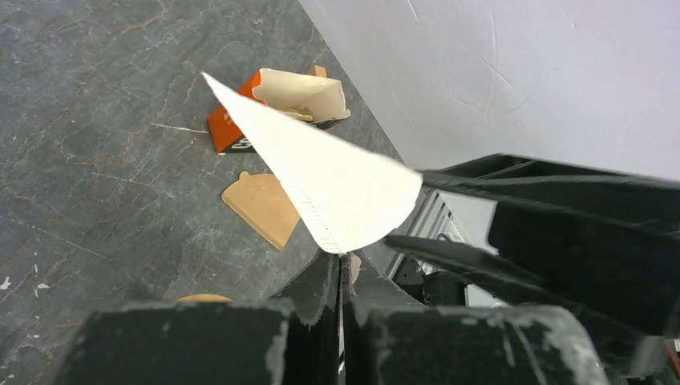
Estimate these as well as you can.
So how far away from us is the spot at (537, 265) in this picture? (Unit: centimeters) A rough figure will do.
19 centimeters
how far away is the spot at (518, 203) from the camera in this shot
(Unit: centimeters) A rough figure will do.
17 centimeters
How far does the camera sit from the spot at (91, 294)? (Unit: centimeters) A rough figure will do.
33 centimeters
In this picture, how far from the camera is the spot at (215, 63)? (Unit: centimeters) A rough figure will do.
50 centimeters
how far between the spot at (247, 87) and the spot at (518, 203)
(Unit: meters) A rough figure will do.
0.32 meters
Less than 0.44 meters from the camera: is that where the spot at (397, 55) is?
No
